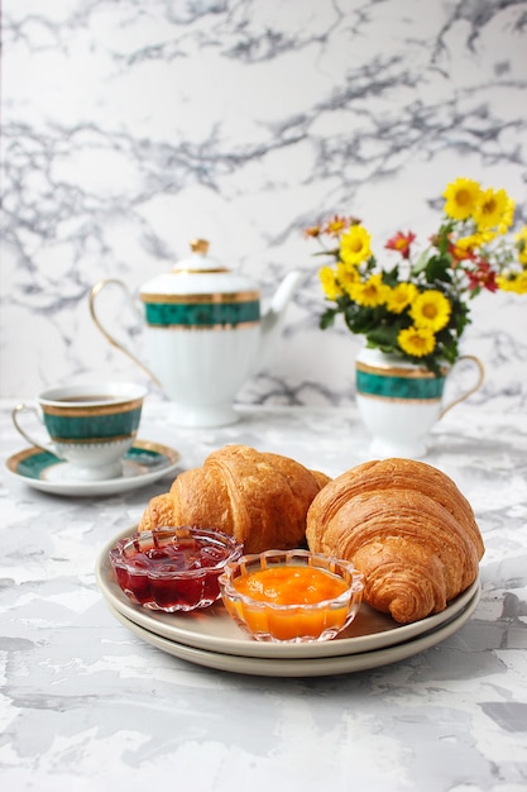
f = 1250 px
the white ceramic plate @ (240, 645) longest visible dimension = 8.0 inches
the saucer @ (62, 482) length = 5.4 inches
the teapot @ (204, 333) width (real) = 7.3 inches
